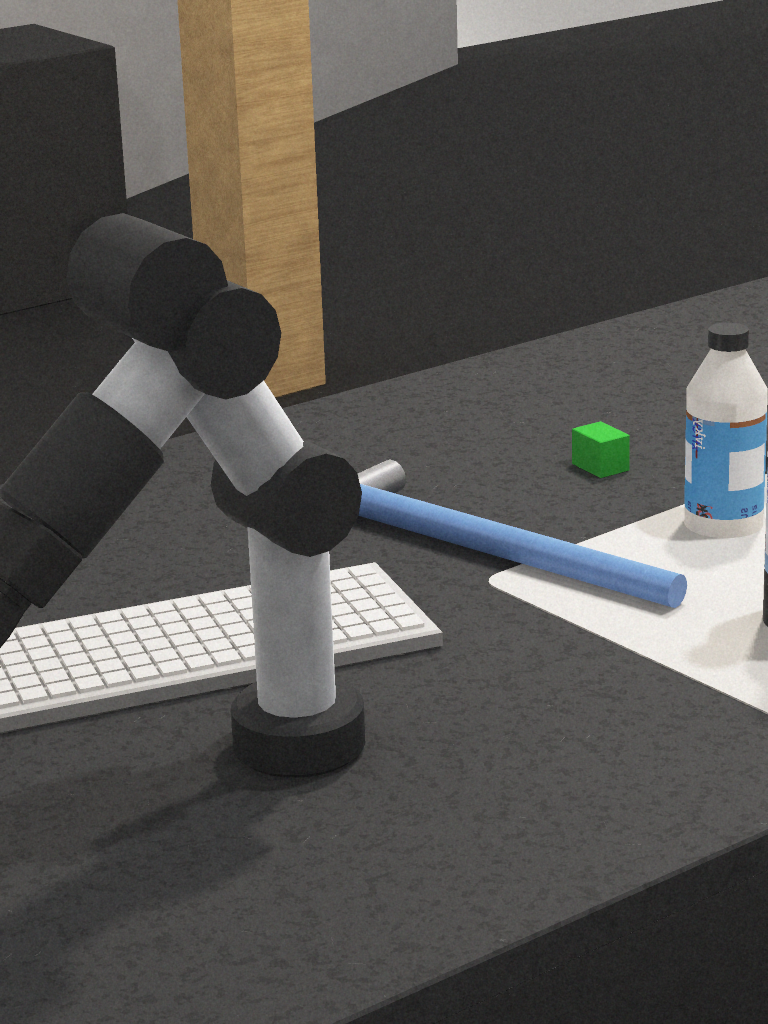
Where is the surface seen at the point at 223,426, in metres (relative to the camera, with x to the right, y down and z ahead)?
(-0.093, -0.050, 1.350)

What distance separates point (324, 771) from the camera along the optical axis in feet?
4.739

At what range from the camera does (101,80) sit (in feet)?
15.436

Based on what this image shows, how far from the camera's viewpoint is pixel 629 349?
2190 mm

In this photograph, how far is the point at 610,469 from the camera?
1.893 meters

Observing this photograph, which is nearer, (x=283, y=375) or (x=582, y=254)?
(x=283, y=375)

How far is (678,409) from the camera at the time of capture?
203.5 cm

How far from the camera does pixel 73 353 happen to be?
4.488 meters

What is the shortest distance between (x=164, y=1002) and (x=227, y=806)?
0.207m

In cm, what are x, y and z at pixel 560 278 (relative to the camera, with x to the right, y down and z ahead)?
(36.7, -48.6, 484.0)

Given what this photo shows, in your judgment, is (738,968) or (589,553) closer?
(589,553)

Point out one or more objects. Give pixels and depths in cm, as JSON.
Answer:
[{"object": "block", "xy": [600, 449], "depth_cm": 188.1}, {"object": "bottle", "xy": [725, 439], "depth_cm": 173.6}]

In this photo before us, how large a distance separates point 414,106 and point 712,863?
17.054 feet

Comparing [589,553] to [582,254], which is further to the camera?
[582,254]

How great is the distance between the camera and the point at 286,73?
4016 millimetres

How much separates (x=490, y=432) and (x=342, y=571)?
0.345 m

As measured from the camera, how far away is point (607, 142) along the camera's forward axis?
233.07 inches

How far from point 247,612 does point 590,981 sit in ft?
3.264
